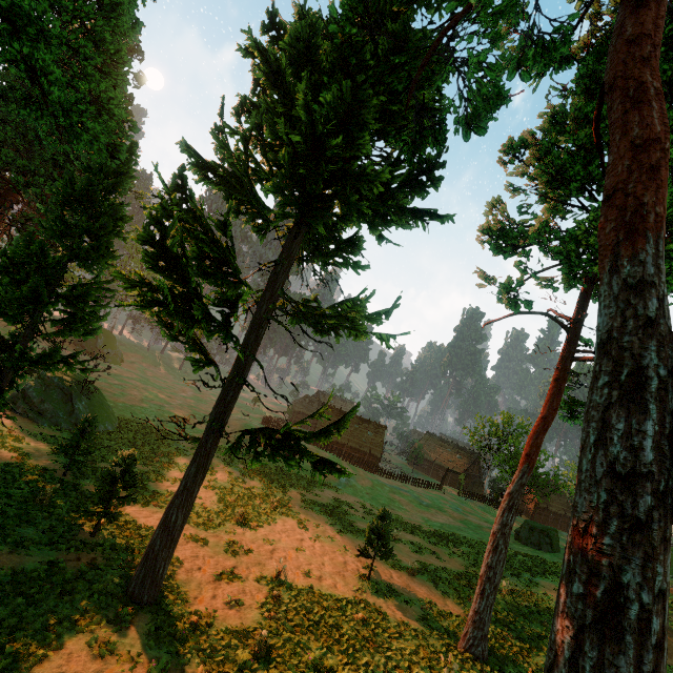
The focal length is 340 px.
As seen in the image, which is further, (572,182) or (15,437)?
(15,437)

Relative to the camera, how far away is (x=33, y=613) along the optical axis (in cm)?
891

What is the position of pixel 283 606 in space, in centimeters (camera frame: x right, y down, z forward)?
(-213, 1081, 1348)

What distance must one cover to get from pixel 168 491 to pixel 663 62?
32.2 metres

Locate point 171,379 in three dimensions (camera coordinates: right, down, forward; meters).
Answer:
(-32.25, 8.35, 65.94)

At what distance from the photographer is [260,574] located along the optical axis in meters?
15.6

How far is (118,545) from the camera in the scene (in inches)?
538

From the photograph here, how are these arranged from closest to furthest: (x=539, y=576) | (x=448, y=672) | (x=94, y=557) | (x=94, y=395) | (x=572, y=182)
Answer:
(x=448, y=672), (x=94, y=557), (x=572, y=182), (x=539, y=576), (x=94, y=395)

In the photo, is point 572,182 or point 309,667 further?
point 572,182

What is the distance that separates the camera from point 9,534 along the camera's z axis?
1176 cm

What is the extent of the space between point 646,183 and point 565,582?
5.66m

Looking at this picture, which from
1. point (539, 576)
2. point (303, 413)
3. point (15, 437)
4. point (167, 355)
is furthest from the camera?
point (167, 355)

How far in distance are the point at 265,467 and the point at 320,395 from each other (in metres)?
45.3

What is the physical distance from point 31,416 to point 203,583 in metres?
21.2

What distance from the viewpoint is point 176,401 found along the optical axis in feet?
160

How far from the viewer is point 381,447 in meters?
59.1

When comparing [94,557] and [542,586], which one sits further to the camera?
[542,586]

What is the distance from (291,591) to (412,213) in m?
16.4

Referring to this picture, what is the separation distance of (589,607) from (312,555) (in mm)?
18159

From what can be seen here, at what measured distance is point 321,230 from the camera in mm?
12688

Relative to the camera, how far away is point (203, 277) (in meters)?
12.6

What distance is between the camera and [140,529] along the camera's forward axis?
1581 centimetres

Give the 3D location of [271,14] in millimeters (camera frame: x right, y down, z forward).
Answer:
(-2321, -11569, 12078)
